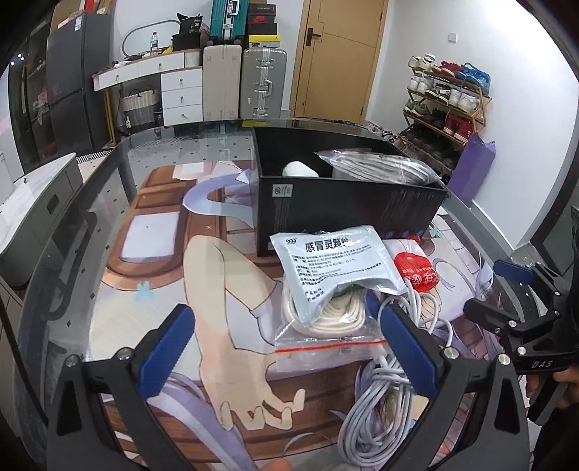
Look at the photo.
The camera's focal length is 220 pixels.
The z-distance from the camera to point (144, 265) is 16.0 cm.
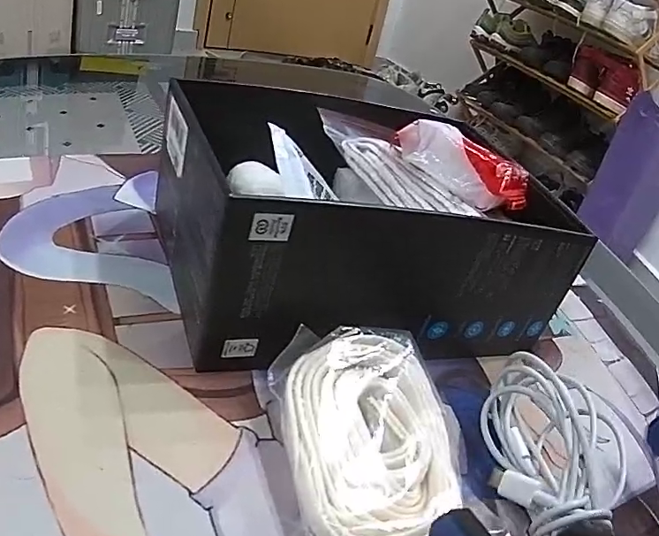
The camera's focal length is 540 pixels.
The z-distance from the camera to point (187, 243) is 19.8 cm.
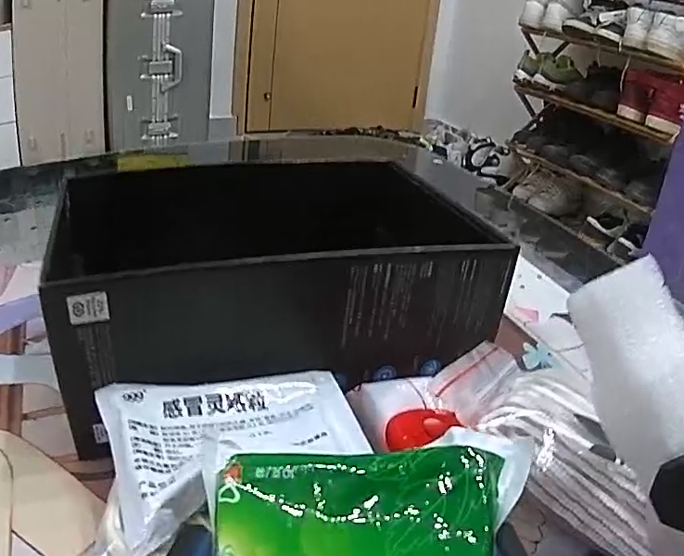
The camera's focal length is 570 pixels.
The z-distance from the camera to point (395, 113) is 270.1 cm.
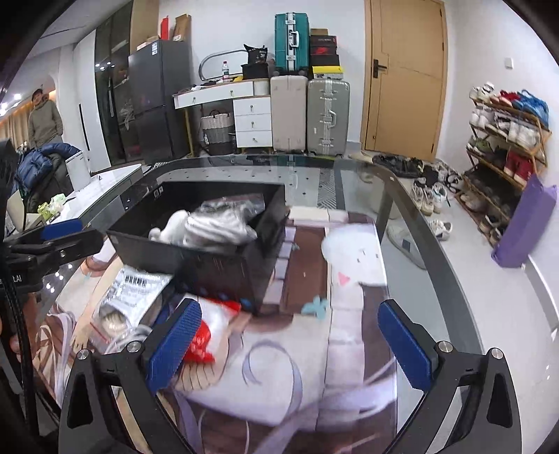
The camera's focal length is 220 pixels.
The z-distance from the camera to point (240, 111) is 161.1 cm.
